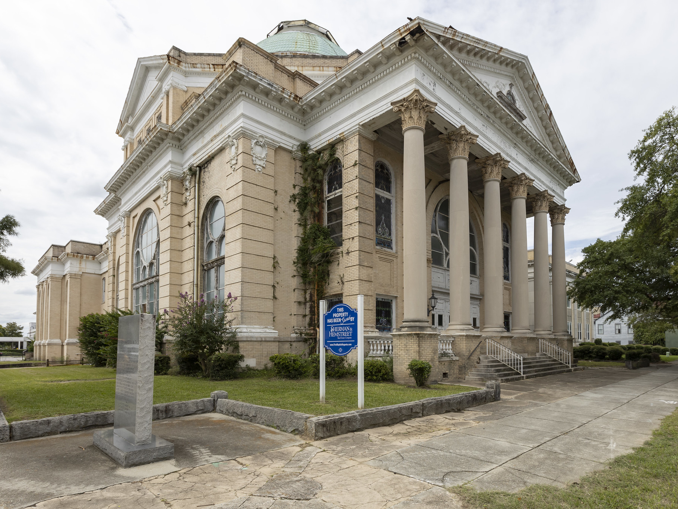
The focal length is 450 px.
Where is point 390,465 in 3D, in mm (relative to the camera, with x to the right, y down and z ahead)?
(698, 2822, 6034)

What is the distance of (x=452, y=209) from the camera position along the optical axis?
1804 cm

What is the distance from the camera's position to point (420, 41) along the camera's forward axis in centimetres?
1629

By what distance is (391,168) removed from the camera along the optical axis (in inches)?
832

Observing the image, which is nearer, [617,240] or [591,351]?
[617,240]

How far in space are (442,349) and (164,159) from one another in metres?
17.9

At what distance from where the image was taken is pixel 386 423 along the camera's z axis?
335 inches

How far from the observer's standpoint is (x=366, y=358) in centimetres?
1597

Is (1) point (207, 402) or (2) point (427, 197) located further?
(2) point (427, 197)

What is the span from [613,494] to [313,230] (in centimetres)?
1593

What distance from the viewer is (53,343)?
1692 inches

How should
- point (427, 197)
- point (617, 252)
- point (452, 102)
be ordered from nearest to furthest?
point (452, 102) → point (427, 197) → point (617, 252)

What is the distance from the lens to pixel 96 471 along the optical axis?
574cm

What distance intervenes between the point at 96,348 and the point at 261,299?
14.4m

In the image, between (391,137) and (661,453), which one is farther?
(391,137)

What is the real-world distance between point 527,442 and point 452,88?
49.1ft

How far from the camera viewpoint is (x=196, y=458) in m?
6.31

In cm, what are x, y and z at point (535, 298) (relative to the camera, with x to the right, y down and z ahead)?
(1128, 251, 2572)

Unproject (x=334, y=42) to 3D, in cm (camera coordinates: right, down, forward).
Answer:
(-36, -1674, 3559)

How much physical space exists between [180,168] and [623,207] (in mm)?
21651

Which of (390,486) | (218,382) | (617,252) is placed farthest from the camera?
(617,252)

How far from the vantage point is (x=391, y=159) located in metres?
21.1

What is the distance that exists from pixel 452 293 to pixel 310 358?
6.13 metres
